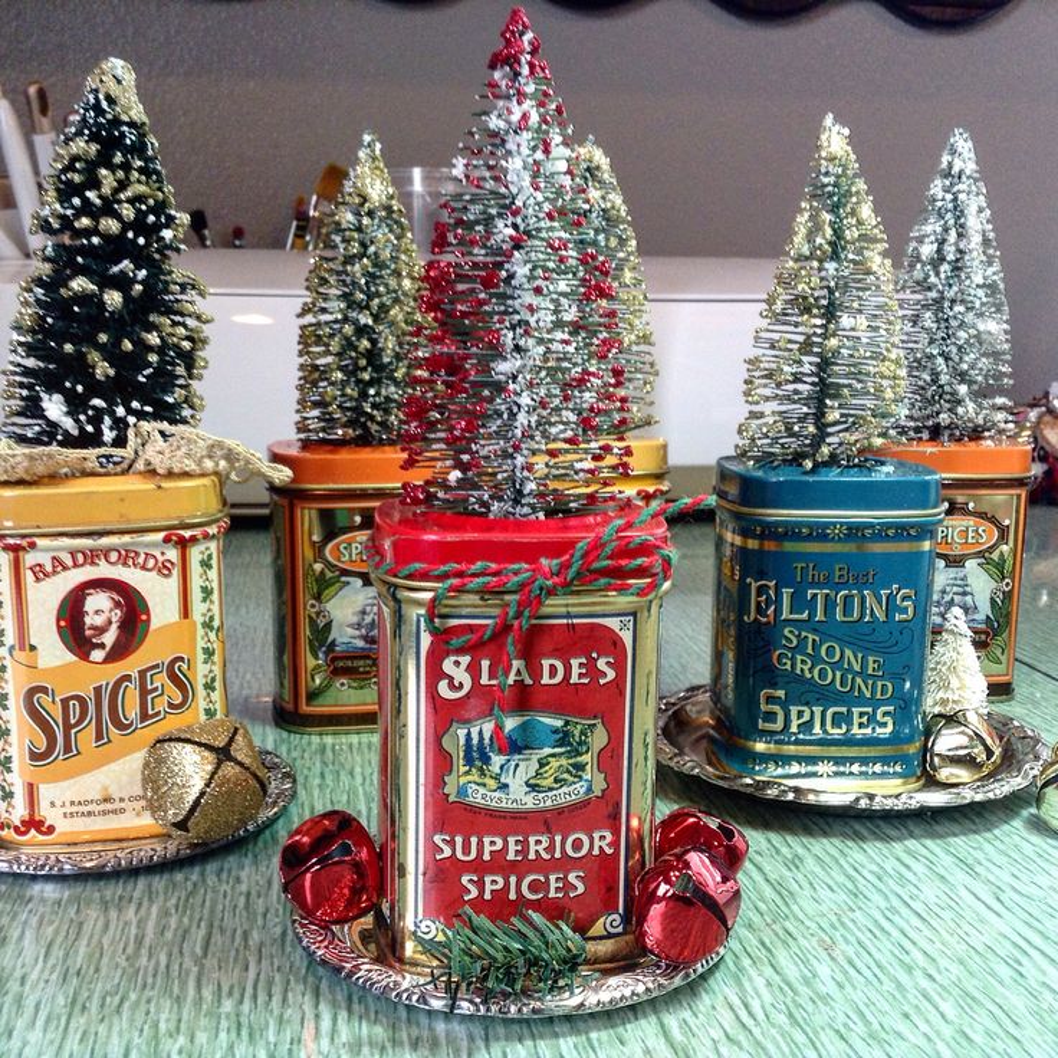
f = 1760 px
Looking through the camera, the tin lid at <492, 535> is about 0.36 metres away.
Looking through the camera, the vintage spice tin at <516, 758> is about 0.37 metres away.
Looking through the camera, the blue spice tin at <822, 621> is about 0.46 metres away.
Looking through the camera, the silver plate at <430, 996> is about 0.36 metres away.
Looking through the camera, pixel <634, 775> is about 0.38 metres away.
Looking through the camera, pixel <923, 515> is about 0.46 metres away.
